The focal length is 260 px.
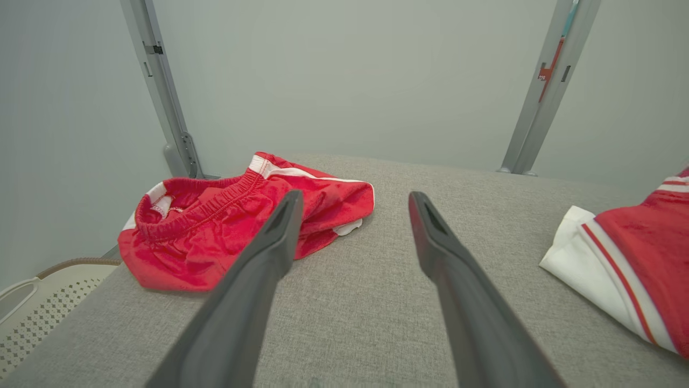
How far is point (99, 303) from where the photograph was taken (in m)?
0.22

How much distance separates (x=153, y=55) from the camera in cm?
68.2

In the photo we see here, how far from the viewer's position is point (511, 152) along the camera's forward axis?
66.6 centimetres

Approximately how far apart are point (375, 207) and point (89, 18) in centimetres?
68.8

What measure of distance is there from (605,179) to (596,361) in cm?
69.6

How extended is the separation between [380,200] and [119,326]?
270 millimetres

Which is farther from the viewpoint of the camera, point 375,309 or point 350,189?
point 350,189

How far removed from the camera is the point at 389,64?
2.041 feet

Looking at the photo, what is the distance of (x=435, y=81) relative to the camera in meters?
0.62

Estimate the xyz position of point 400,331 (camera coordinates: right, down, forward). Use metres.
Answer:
(0.041, 0.106, 0.190)

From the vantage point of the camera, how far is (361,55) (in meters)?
0.63

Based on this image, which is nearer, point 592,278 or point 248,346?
point 248,346

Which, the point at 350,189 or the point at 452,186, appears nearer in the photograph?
the point at 350,189

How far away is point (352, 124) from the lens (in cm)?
71.8

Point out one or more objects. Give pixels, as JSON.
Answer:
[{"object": "pale perforated basket", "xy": [33, 312]}]

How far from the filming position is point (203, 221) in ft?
0.82

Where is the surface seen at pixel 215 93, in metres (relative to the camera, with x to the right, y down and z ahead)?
(-0.375, -0.271, 0.757)

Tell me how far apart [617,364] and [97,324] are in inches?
15.30
